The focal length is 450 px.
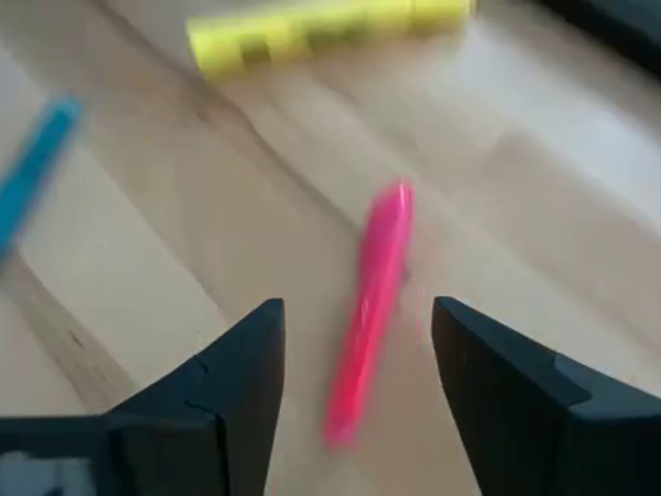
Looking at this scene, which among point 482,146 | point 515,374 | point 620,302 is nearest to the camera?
point 515,374

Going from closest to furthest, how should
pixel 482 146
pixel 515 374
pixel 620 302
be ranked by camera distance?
pixel 515 374 < pixel 620 302 < pixel 482 146

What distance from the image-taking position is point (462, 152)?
6.87 inches

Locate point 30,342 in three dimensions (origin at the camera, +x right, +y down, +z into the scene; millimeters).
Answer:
(-106, 33, 157)

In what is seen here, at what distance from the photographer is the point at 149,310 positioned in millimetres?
159

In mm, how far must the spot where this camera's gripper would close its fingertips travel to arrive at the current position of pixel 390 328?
45

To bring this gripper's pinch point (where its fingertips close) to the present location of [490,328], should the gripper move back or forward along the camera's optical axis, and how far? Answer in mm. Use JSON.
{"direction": "back", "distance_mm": 21}

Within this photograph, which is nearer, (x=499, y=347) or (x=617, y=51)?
(x=499, y=347)

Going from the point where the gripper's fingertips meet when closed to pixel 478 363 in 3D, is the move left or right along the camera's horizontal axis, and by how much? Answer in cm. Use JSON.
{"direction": "right", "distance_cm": 1.8}

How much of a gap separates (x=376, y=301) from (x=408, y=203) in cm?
3.9

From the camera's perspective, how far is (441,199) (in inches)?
6.60

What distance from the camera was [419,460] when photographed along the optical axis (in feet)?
0.451

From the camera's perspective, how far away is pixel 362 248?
0.162 m

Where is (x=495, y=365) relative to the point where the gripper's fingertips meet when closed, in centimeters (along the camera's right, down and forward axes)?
(1.9, 0.3, -3.2)

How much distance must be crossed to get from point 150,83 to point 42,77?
0.052m

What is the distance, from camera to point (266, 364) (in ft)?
0.267

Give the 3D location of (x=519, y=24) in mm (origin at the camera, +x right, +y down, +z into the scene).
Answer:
(83, -98, 195)

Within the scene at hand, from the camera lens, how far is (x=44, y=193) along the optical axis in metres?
0.178

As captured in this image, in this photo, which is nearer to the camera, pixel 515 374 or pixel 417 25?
pixel 515 374

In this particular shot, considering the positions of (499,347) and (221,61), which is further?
(221,61)

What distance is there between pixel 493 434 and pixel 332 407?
0.070 meters

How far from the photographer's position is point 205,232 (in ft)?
0.552

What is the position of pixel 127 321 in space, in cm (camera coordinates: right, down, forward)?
(-7.2, 2.6, 15.8)

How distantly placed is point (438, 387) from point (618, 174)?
105 millimetres

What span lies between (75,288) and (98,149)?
0.060 m

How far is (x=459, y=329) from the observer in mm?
91

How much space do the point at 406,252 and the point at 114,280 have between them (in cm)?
10.7
